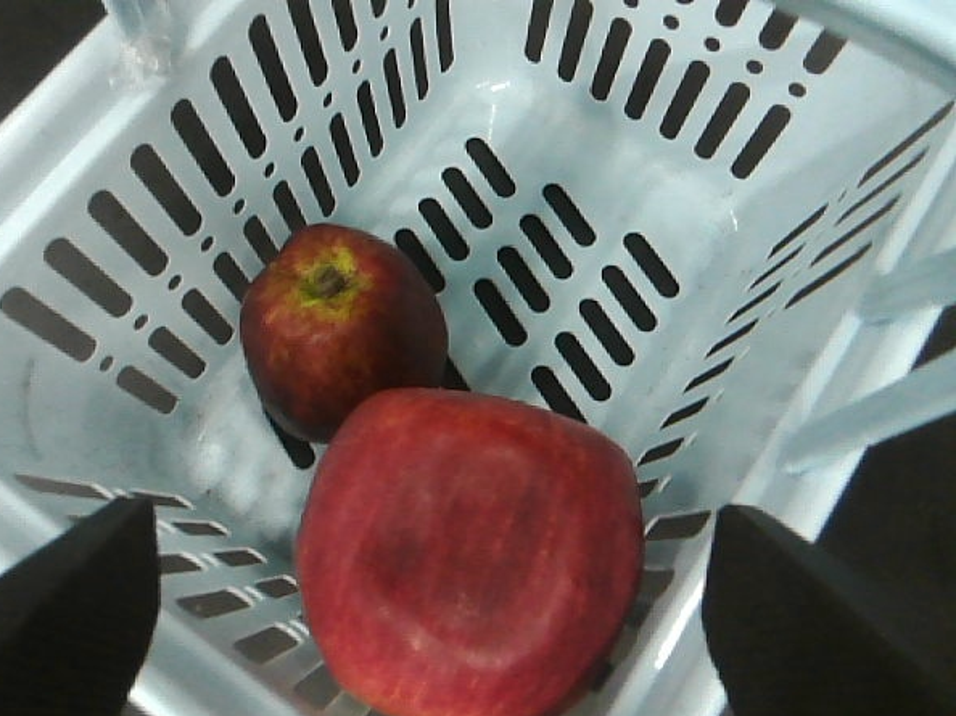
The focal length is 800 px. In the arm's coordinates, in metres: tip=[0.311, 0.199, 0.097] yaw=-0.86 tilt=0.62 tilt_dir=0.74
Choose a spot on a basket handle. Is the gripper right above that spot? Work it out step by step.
Basket handle: pixel (908, 31)
Where the gripper would land: (446, 558)
Gap right in the picture ≈ 0.081 m
Gap up in the picture ≈ 0.094 m
Picture right, in the arm's axes = (cos(yaw), sin(yaw)) = (cos(-0.86), sin(-0.86)) = (0.652, -0.758)
Picture up, in the arm's axes = (-sin(yaw), cos(yaw)) = (0.758, 0.652)
Move = gap right × picture right + gap up × picture up = 0.081 × (0.652, -0.758) + 0.094 × (0.758, 0.652) = (0.124, 0.000) m
Goal = tip + move = (0.311, 0.199) + (0.124, 0.000) = (0.435, 0.199) m
Distance to move = √(0.124² + 0.000²) = 0.124 m
Lined up (within 0.02 m)? 0.124 ≥ 0.02, so no
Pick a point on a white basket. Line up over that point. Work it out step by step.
White basket: pixel (654, 200)
Where the gripper would land: (446, 558)
Gap right in the picture ≈ 0.088 m
Gap up in the picture ≈ 0.153 m
Picture right, in the arm's axes = (cos(yaw), sin(yaw)) = (cos(-0.86), sin(-0.86)) = (0.652, -0.758)
Picture up, in the arm's axes = (-sin(yaw), cos(yaw)) = (0.758, 0.652)
Move = gap right × picture right + gap up × picture up = 0.088 × (0.652, -0.758) + 0.153 × (0.758, 0.652) = (0.173, 0.033) m
Goal = tip + move = (0.311, 0.199) + (0.173, 0.033) = (0.484, 0.232) m
Distance to move = √(0.173² + 0.033²) = 0.176 m
Lined up before moving (within 0.02 m)? 0.176 ≥ 0.02, so no
